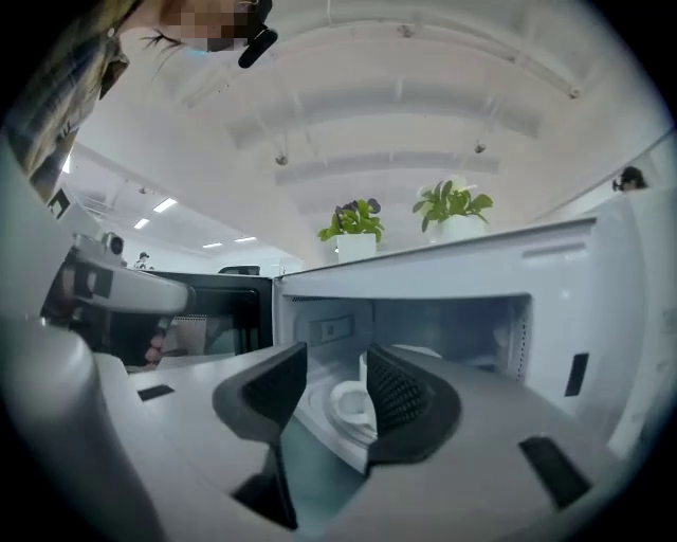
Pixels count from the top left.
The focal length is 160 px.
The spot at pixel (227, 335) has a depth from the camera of 21.4 centimetres.
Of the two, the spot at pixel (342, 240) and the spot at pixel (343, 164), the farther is the spot at pixel (343, 164).
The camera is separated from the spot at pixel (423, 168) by 305.1 centimetres.
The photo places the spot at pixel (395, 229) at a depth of 528.7 centimetres.
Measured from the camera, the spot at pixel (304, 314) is 28.1 centimetres away.
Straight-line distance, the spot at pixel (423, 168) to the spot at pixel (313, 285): 415.6 centimetres.
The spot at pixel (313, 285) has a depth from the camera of 18.4 centimetres.
